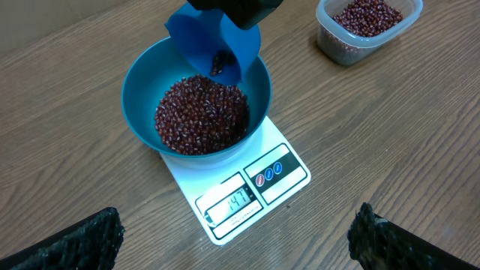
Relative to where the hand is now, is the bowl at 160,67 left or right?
left
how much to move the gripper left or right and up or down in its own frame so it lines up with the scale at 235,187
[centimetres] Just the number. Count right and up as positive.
(-0.6, -12.3)
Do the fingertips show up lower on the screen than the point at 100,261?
no
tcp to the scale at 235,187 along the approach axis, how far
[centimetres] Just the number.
17.7
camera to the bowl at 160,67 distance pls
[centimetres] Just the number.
31.5
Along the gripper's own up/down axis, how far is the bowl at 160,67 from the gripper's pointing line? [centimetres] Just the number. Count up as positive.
1.3
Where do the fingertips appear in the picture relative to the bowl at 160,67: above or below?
below
